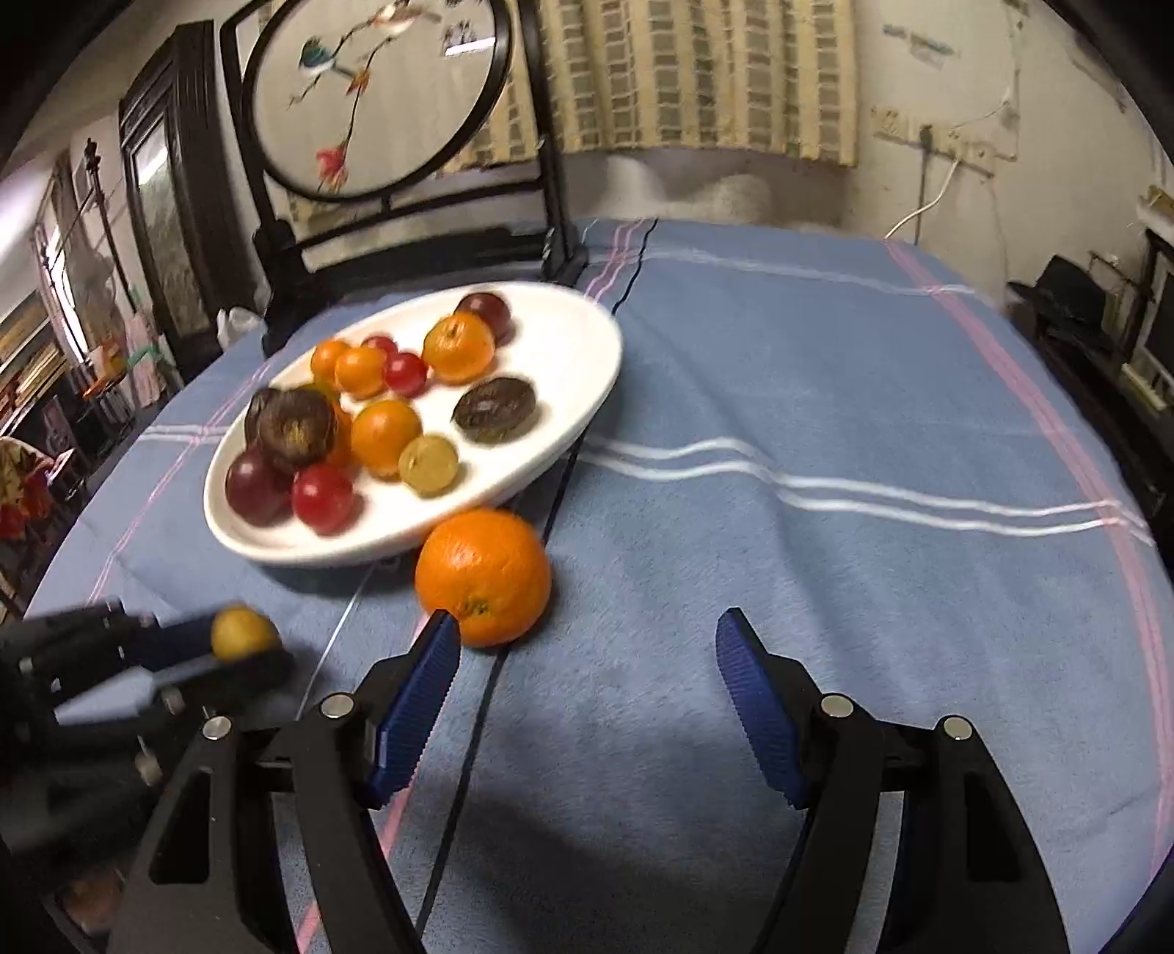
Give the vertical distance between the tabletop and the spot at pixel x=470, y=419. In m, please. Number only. 0.02
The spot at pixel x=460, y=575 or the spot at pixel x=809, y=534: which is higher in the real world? spot at pixel x=460, y=575
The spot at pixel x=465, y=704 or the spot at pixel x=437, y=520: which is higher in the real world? spot at pixel x=437, y=520
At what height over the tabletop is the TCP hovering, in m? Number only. 0.02
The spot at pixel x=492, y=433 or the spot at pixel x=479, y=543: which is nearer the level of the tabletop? spot at pixel x=492, y=433
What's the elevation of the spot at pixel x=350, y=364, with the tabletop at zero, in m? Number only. 0.03
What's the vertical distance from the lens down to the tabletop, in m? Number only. 0.14
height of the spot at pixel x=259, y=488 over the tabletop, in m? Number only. 0.03
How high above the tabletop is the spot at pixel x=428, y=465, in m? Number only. 0.03
